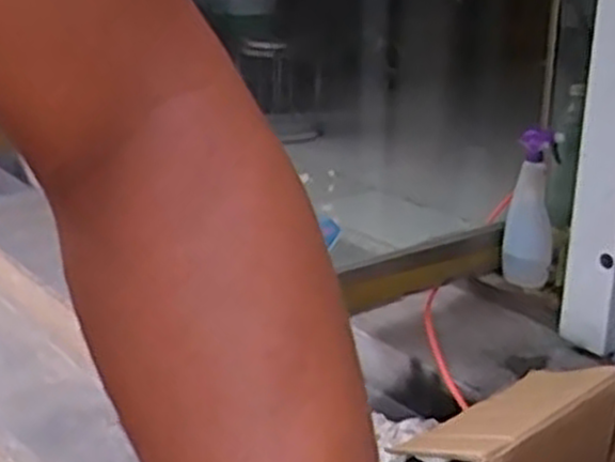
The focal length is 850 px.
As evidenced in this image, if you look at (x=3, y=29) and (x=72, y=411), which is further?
(x=72, y=411)

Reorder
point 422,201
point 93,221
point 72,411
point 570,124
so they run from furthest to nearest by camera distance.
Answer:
point 422,201 > point 72,411 > point 570,124 > point 93,221

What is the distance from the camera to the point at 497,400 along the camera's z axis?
1294 mm

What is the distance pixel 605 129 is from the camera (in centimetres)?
126.7

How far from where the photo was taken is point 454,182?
74.79 inches

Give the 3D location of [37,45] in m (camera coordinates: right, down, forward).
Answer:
(-0.083, -0.057, 0.266)

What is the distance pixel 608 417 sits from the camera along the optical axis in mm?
1212

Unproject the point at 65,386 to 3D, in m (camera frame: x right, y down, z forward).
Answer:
(-0.499, 0.321, 1.783)

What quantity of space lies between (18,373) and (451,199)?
993 millimetres

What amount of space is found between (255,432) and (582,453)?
112.3cm

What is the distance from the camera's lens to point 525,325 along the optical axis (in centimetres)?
150.7

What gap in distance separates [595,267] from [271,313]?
119.3 cm

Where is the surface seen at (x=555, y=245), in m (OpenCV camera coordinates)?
(0.452, 0.026, 1.529)

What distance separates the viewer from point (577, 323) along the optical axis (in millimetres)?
1407

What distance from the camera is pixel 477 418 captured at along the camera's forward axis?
1284 mm

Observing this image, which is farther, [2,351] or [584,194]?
[2,351]

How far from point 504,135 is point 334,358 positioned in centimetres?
159.1

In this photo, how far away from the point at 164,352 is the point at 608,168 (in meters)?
1.149

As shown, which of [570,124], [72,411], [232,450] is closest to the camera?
[232,450]

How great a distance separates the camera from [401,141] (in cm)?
219.4

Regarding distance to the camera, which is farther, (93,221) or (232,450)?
(93,221)

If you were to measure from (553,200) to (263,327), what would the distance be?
1346 millimetres

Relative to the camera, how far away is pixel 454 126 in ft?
6.622
